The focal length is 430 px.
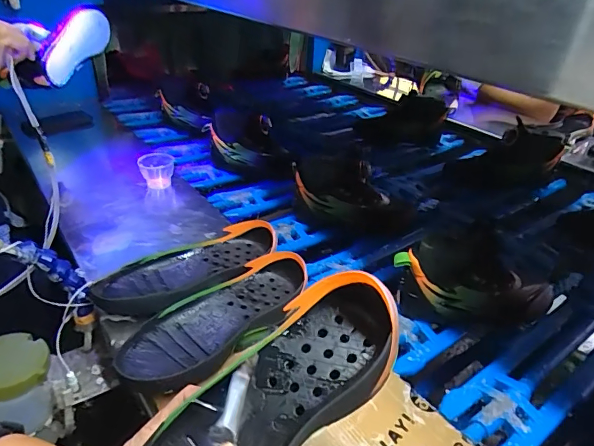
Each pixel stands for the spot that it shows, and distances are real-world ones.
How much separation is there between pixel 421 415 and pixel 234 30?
1333 mm

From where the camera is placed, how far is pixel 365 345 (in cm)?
31.1

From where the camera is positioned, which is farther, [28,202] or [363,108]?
[363,108]

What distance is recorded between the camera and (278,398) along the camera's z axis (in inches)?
11.63

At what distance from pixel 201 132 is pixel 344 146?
1.280ft

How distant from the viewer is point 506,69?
341mm

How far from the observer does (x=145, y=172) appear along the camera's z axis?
0.798m

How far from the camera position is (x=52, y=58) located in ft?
2.459

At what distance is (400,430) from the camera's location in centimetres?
41.6

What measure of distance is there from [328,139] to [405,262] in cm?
75.4

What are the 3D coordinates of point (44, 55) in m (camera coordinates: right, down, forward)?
(-0.427, -0.283, 0.724)

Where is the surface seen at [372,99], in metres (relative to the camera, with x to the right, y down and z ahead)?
(0.252, -0.414, 1.438)

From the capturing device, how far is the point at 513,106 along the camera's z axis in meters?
1.350

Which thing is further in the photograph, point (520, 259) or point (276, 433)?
point (520, 259)

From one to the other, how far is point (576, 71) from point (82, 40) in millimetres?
834

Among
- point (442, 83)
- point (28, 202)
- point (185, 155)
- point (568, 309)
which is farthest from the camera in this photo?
point (442, 83)

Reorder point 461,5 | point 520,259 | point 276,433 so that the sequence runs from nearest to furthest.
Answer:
point 276,433 → point 461,5 → point 520,259

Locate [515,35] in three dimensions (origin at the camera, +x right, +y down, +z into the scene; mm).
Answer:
(165, -142, 323)

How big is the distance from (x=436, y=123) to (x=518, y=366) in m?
0.766

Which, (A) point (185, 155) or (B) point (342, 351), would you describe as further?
(A) point (185, 155)

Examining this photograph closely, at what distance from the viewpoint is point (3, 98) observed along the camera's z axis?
1035 mm

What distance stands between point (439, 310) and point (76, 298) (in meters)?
0.458

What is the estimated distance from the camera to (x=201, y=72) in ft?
4.838
